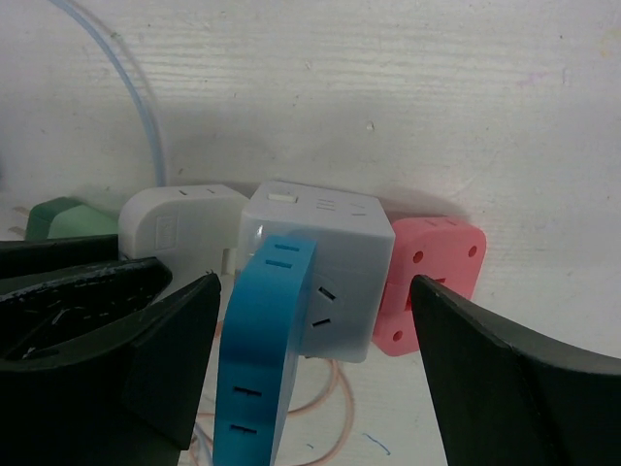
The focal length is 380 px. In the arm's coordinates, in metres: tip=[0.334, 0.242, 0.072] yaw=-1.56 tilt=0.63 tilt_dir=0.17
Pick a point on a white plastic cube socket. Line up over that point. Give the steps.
White plastic cube socket: pixel (347, 223)
Where the gripper would land: (314, 285)
Error right in the picture ≈ 0.012 m
Error up in the picture ≈ 0.025 m
Picture right, in the arm's axes = (cos(yaw), sin(yaw)) = (cos(-1.56), sin(-1.56)) = (0.011, -1.000)
Picture up, in the arm's axes = (-sin(yaw), cos(yaw)) = (1.000, 0.011)
Move = error right * picture right + error up * picture up = 0.012 * (0.011, -1.000) + 0.025 * (1.000, 0.011) = (0.025, -0.012) m
New position = tip + move = (0.334, 0.242) + (0.025, -0.012) = (0.359, 0.230) m
Length of the move = sqrt(0.025^2 + (-0.012)^2) = 0.028 m
Lined up to begin with (within 0.02 m)? 0.028 >= 0.02, so no
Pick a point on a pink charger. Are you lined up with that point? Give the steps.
Pink charger: pixel (441, 248)
Where the gripper would land: (314, 285)
Error right in the picture ≈ 0.052 m
Error up in the picture ≈ 0.009 m
Picture right, in the arm's axes = (cos(yaw), sin(yaw)) = (cos(-1.56), sin(-1.56)) = (0.011, -1.000)
Picture up, in the arm's axes = (-sin(yaw), cos(yaw)) = (1.000, 0.011)
Move = error right * picture right + error up * picture up = 0.052 * (0.011, -1.000) + 0.009 * (1.000, 0.011) = (0.010, -0.052) m
New position = tip + move = (0.334, 0.242) + (0.010, -0.052) = (0.344, 0.190) m
Length of the move = sqrt(0.010^2 + (-0.052)^2) = 0.053 m
Lined up (within 0.02 m)? 0.053 >= 0.02, so no
